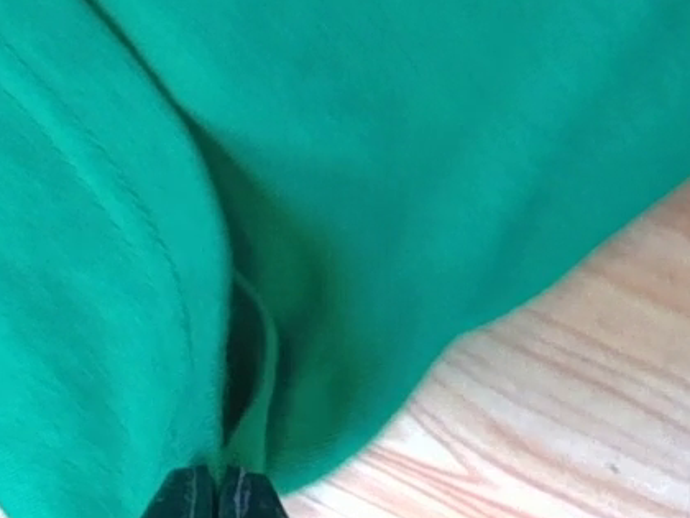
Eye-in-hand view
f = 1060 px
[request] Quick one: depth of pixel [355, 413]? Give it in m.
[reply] 0.171m
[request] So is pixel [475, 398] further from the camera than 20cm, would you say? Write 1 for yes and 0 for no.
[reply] 0
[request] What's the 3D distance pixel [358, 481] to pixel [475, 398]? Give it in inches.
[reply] 1.1in
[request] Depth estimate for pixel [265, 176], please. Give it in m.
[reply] 0.161m
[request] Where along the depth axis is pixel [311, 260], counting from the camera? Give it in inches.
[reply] 6.5in
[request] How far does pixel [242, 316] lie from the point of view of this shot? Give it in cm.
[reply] 16.8cm
